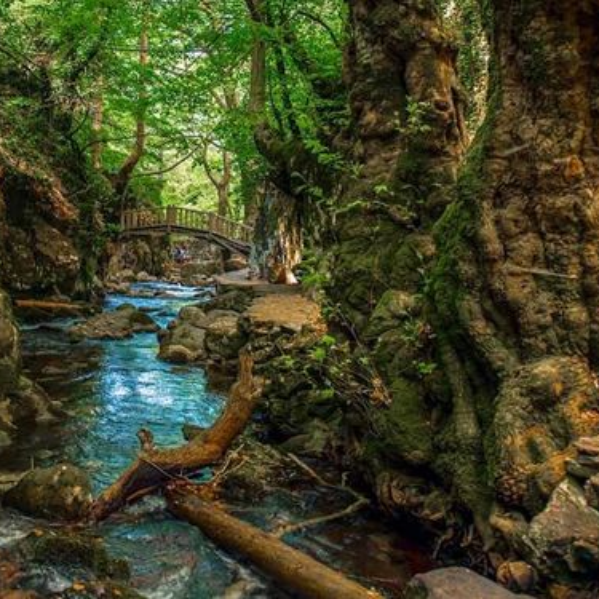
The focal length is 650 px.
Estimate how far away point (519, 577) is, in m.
4.719
